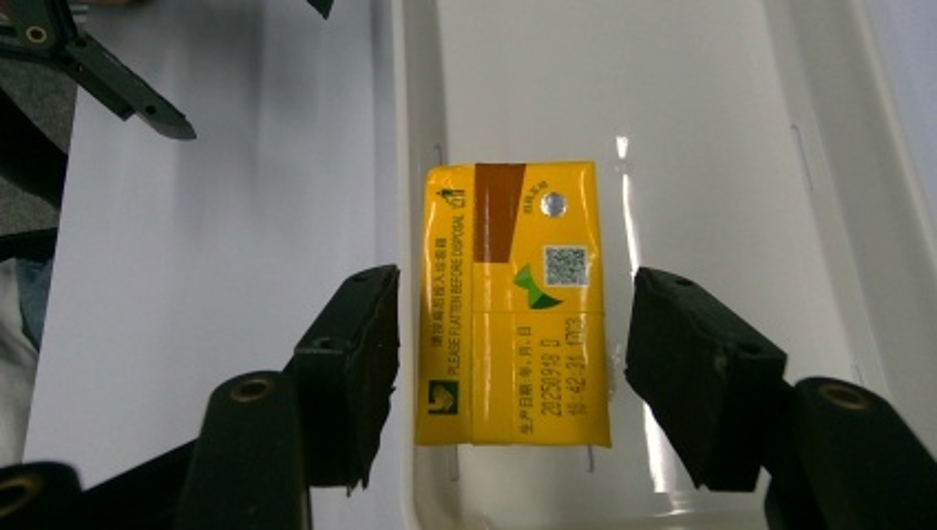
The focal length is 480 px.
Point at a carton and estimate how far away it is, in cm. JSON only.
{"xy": [513, 299], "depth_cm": 10.6}
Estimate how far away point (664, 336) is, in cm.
8.6
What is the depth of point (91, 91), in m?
0.168
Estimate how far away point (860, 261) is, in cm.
21.2
